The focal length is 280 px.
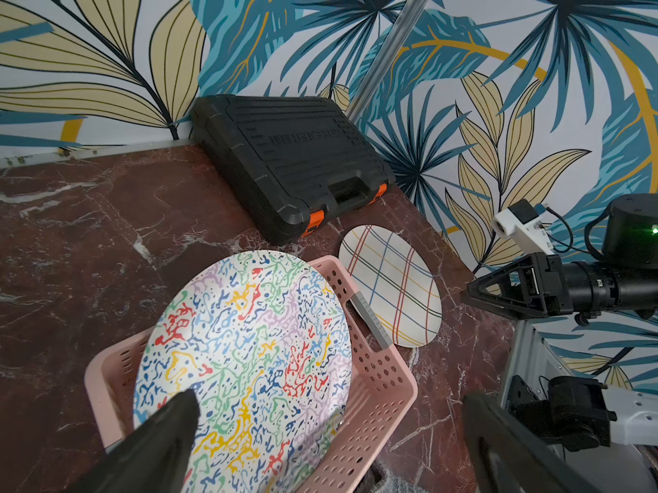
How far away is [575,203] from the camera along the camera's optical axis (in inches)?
23.81

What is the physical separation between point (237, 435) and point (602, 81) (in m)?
0.807

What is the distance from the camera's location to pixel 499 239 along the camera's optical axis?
72.8 centimetres

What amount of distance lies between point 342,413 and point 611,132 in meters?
0.692

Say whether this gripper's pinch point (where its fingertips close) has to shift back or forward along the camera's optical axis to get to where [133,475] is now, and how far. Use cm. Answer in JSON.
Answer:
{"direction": "back", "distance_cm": 3.0}

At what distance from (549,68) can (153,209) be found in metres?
0.777

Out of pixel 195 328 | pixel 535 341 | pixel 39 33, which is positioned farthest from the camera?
pixel 535 341

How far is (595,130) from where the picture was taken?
1.796 feet

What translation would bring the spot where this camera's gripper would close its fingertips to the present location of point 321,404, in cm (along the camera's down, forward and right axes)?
(14.0, 26.2, -0.9)

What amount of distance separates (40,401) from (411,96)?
2.837ft

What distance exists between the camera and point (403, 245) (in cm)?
64.8

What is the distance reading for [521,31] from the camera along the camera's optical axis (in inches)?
22.44

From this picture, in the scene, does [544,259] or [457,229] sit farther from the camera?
[457,229]

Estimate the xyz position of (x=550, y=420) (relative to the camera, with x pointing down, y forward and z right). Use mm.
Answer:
(277, 471, 375)

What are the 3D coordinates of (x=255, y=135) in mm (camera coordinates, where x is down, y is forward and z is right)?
(-180, 477, -128)

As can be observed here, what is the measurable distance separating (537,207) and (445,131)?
281 millimetres

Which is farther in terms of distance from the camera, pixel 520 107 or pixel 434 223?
pixel 434 223

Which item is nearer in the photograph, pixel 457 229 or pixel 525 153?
pixel 525 153

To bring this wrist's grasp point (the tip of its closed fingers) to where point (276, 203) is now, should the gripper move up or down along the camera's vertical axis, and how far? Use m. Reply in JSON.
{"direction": "up", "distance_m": 0.113}

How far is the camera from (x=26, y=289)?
28.8 cm

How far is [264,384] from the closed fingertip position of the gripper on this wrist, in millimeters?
247

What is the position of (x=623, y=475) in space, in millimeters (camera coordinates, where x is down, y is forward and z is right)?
(466, 603, 639)

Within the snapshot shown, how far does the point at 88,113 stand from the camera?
385 mm

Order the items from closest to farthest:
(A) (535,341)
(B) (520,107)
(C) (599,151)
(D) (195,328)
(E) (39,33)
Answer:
(D) (195,328), (E) (39,33), (C) (599,151), (B) (520,107), (A) (535,341)

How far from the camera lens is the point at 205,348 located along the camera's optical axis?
0.912 ft

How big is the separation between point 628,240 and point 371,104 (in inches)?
27.10

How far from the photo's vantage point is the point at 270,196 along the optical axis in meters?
0.427
